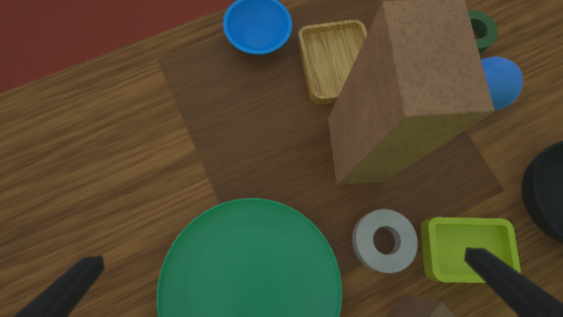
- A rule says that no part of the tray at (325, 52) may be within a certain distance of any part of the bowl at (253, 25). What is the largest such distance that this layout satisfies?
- ~13 mm
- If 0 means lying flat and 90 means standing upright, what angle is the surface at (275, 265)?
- ~0 degrees
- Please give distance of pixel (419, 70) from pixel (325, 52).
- ~259 mm
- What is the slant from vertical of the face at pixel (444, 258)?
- ~90 degrees
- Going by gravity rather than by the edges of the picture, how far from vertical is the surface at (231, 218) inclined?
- ~69 degrees
